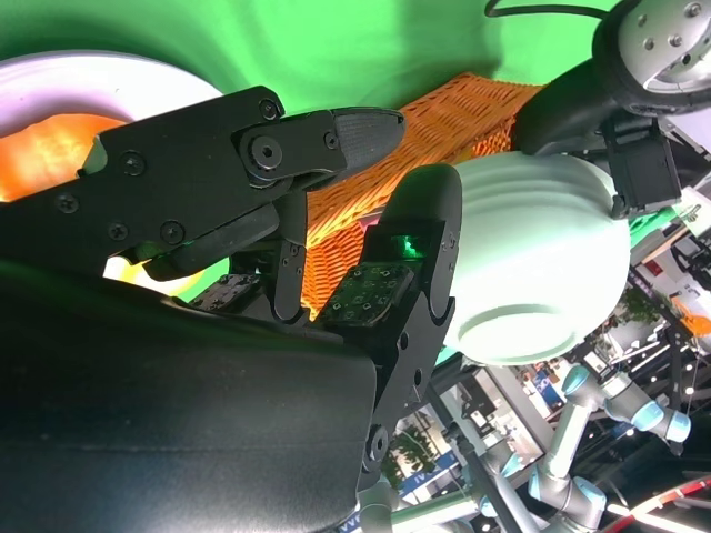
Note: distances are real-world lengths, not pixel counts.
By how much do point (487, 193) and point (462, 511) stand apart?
1.309 m

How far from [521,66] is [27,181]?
0.450 meters

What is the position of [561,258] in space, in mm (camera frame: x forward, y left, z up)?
(304, -142, 5)

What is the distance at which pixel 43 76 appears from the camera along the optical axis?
0.707 ft

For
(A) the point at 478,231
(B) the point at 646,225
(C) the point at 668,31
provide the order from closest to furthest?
(C) the point at 668,31
(A) the point at 478,231
(B) the point at 646,225

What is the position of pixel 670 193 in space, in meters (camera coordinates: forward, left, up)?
(0.271, -0.196, 0.046)

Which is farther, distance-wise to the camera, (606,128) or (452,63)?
(452,63)

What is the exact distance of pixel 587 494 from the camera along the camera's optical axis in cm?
147.8

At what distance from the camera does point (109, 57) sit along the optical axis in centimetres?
22.5

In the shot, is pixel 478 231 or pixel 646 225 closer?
pixel 478 231

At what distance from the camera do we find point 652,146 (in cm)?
27.1

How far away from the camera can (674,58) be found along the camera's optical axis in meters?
0.224

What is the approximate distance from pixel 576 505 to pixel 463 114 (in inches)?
63.14

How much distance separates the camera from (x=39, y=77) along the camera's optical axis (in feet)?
0.705

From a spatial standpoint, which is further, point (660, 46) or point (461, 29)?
point (461, 29)

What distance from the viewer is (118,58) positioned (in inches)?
8.97

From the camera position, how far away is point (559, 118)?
0.286m

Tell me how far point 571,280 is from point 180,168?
30.7 cm

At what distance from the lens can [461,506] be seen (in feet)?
4.306

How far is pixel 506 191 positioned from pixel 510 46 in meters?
0.201

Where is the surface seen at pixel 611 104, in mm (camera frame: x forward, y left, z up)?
(264, -155, 100)

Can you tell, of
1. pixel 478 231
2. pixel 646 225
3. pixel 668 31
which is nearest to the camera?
pixel 668 31

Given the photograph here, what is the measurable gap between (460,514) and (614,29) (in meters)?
1.415
